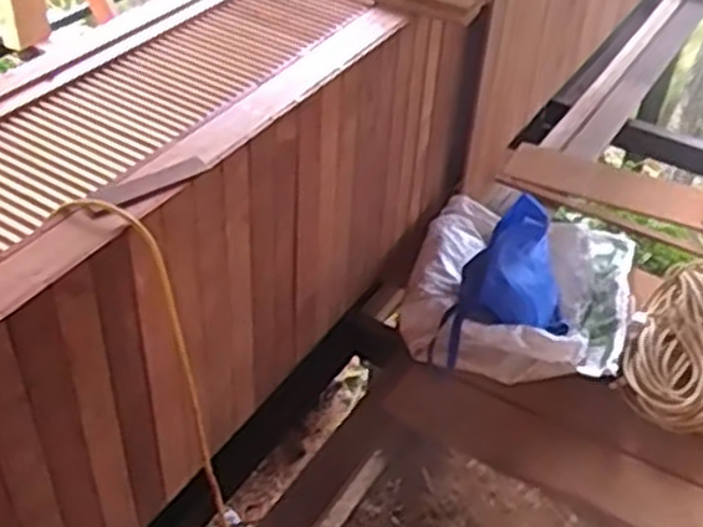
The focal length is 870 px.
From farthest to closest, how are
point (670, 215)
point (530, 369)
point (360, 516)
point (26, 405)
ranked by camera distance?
point (360, 516) → point (670, 215) → point (530, 369) → point (26, 405)

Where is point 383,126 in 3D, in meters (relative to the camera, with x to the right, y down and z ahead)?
(0.064, -0.270, 1.707)

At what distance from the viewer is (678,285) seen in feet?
6.34

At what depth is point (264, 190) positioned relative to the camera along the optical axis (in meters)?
1.41

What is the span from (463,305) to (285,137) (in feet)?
1.94

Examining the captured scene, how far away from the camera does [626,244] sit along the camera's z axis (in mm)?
2117

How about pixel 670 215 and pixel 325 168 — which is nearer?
pixel 325 168

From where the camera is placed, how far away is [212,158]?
127.1 cm

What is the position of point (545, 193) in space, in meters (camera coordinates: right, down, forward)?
(0.539, -0.195, 2.416)

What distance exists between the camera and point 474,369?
182.5 centimetres

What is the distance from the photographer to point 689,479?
5.352 ft

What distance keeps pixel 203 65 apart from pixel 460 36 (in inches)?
23.92

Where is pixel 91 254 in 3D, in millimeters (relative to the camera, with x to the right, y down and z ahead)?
(-331, -12, 1104)

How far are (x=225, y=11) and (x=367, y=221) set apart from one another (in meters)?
0.70

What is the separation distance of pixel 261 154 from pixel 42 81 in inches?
29.50

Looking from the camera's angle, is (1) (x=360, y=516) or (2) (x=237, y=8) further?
(1) (x=360, y=516)

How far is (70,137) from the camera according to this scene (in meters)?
1.88

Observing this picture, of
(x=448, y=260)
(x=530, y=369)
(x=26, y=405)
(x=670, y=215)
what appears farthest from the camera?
(x=670, y=215)

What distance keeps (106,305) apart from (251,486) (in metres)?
1.60

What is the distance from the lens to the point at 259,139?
133.1cm

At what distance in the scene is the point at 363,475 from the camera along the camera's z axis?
2.67 m

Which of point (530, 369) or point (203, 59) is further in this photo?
point (203, 59)

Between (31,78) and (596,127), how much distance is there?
5.462 feet
